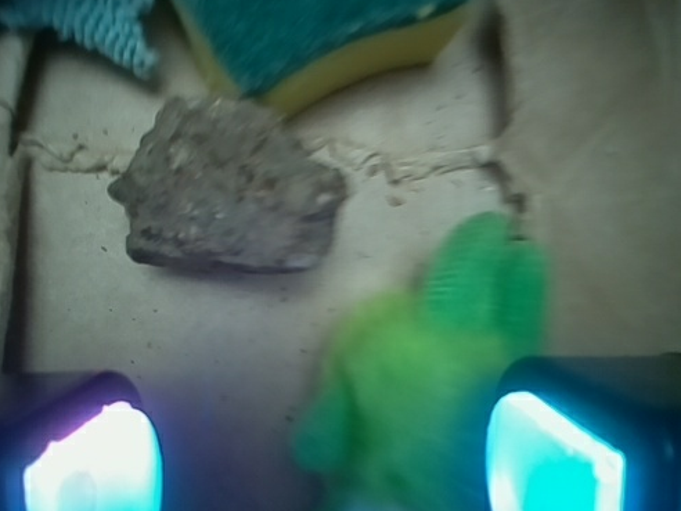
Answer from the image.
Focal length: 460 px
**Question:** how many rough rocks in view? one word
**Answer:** One

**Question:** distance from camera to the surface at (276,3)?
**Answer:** Approximately 8 centimeters.

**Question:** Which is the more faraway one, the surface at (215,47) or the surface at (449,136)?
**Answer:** The surface at (449,136) is farther.

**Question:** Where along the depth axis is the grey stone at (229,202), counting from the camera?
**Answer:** It's roughly 7 centimeters from the lens.

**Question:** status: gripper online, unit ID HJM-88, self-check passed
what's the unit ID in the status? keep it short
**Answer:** HJM-88

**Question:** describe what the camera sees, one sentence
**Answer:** A rough grey stone and a blurry bright green soft item lie on a pale surface that looks like cardboard, with a yellow and green sponge and some blue textured fabric at the top and two glowing gripper tips at the bottom.

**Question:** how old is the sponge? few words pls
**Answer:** Can't tell from a photo

